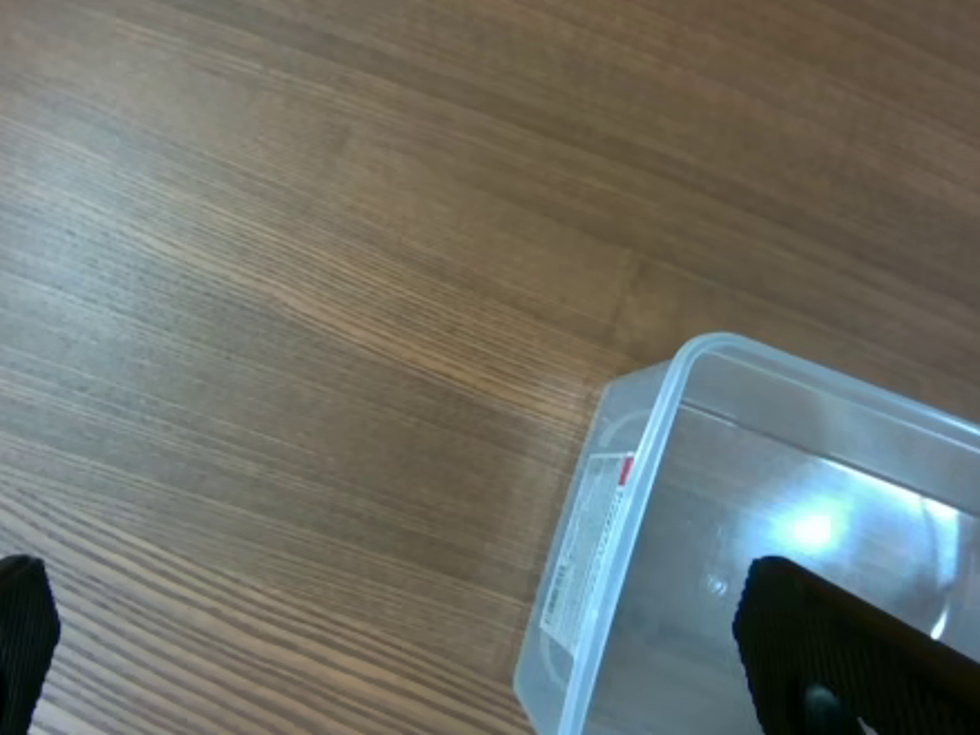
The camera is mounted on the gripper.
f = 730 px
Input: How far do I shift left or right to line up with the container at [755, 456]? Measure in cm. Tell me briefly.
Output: Should be 18.1 cm to the right.
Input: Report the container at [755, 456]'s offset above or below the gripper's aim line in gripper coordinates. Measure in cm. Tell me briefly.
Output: It's 14.7 cm down in the gripper's frame.
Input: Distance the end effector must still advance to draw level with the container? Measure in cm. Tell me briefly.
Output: That'd be 23.5 cm.
